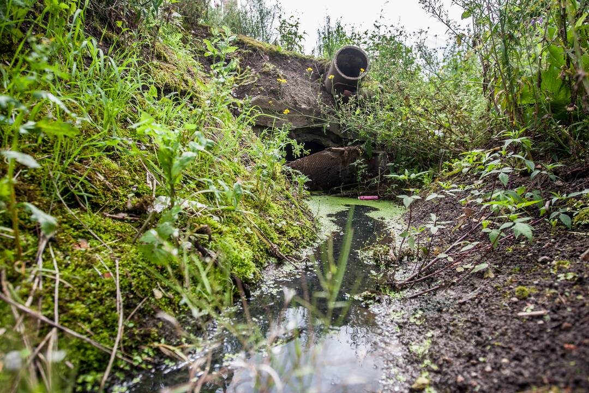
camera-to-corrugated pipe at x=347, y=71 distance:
2.8 meters
